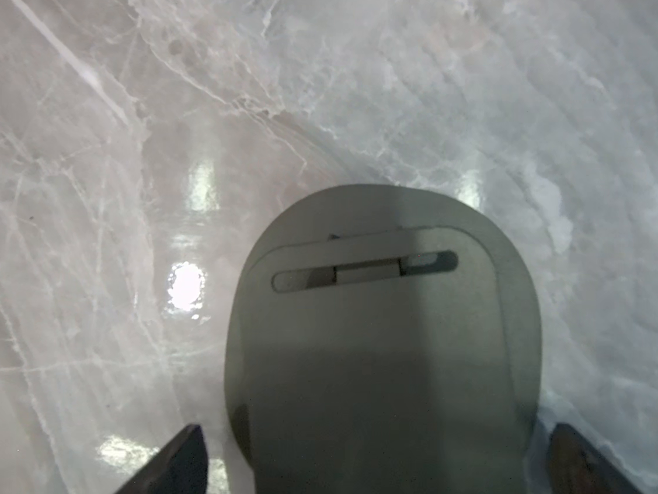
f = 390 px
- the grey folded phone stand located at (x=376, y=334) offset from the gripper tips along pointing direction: 0.7 centimetres
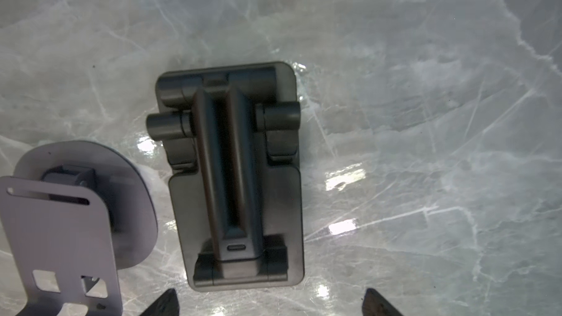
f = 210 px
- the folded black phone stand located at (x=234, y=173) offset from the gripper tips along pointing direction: 3.0 centimetres
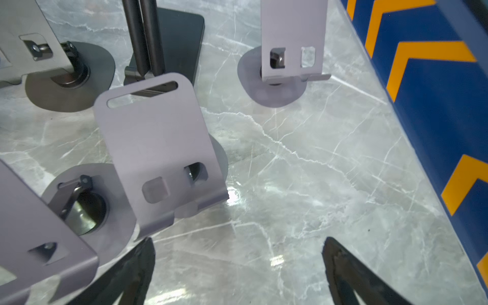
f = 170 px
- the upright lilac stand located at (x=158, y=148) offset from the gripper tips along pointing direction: 3.4 centimetres
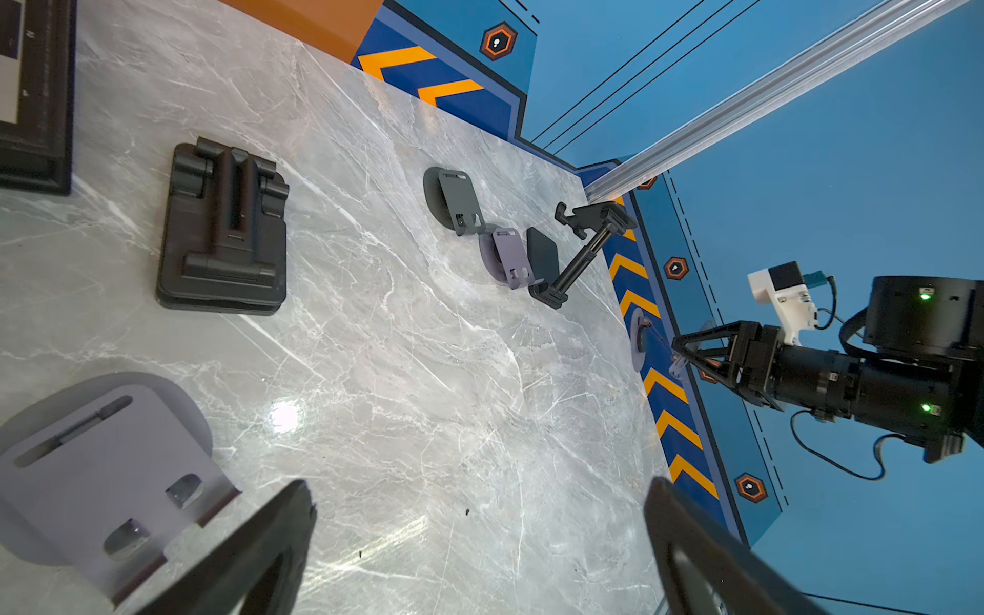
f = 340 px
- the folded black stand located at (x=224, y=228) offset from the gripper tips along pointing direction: 15.7 centimetres
